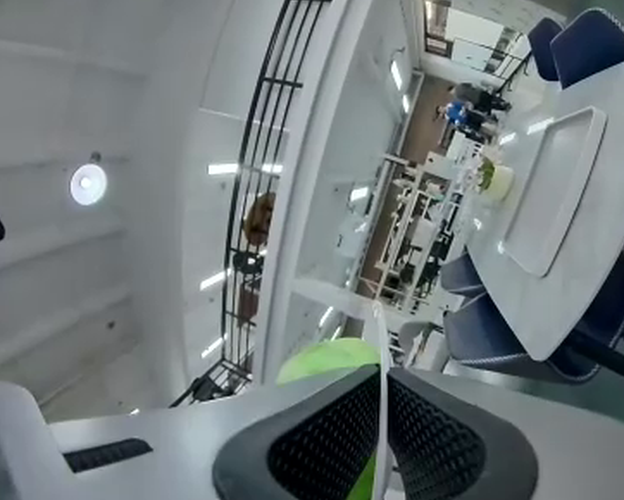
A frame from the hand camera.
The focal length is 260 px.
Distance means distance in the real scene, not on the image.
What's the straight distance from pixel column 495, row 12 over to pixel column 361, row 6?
7 ft
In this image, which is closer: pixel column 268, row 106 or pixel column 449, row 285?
Pixel column 449, row 285, by the look of it.
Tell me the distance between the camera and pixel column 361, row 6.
It's roughly 8 ft from the lens.
